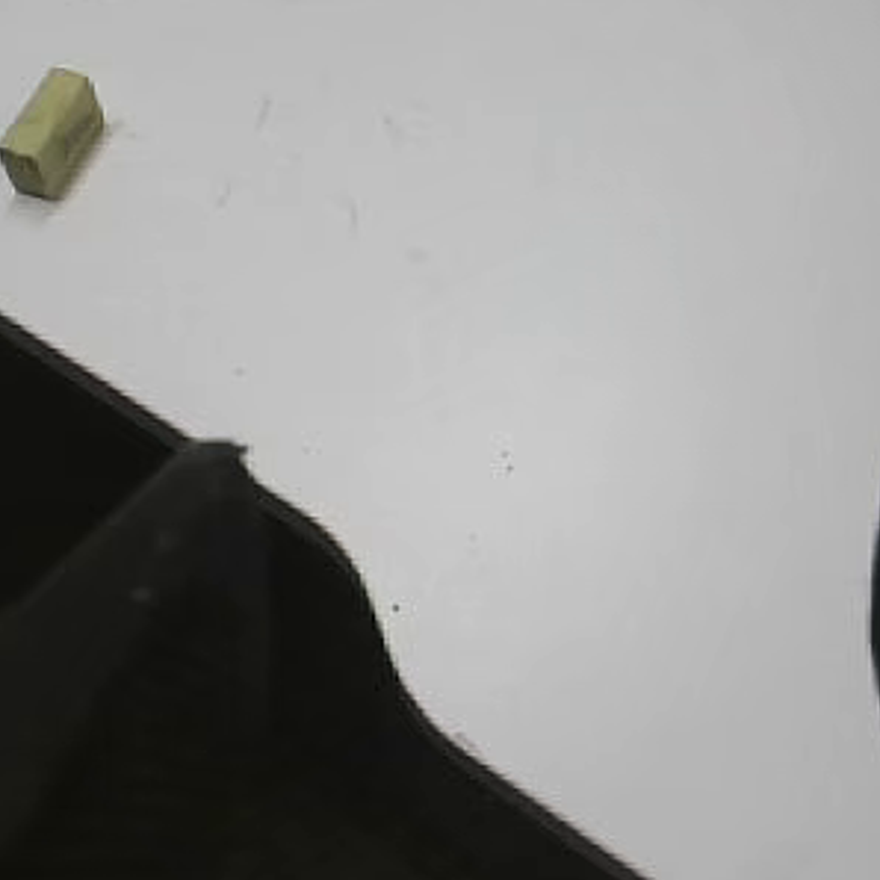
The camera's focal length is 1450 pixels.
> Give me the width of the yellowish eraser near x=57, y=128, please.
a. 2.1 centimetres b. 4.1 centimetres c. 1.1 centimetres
a. 2.1 centimetres
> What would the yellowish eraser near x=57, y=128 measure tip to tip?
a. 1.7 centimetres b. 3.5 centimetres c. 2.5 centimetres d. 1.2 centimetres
b. 3.5 centimetres
